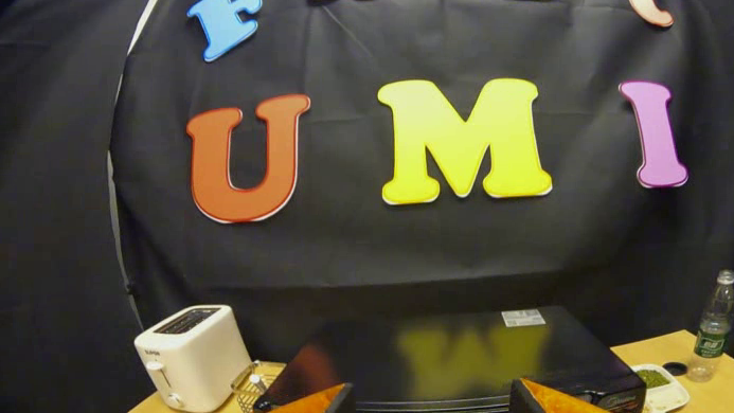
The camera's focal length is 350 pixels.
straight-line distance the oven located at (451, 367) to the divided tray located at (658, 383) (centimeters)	35.5
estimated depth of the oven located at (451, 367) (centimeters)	23.3
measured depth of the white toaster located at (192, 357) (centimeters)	38.8
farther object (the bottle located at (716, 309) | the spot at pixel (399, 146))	spot at pixel (399, 146)
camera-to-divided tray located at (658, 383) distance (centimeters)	27.0
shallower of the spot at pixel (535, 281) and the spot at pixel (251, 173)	spot at pixel (535, 281)
